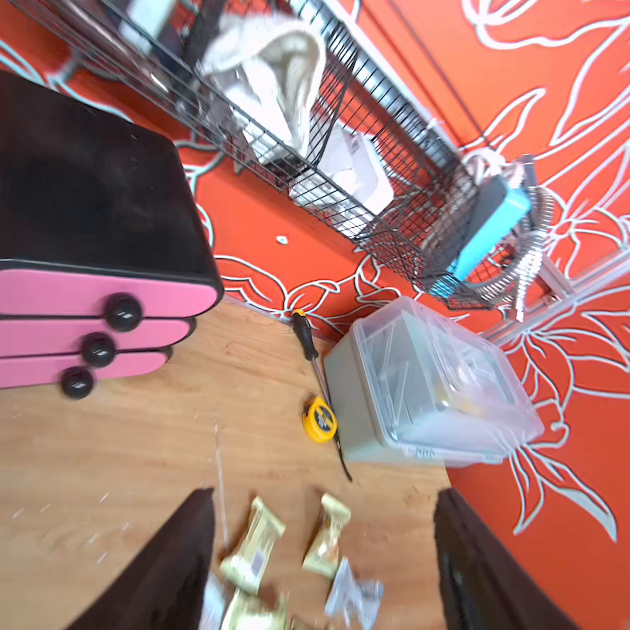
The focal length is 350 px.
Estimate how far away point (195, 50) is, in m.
0.251
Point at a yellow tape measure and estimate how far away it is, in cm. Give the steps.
Position in the image: (319, 418)
Edges: (308, 405), (331, 439)
Apparent span = √((331 − 308)² + (439 − 405)²) = 41 px
True span ≈ 6.2 cm
Distance from the camera = focal length × true span ÷ apparent span = 350 × 6.2 ÷ 41 = 52.9 cm
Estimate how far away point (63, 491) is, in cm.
32.1
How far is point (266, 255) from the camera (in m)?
0.562
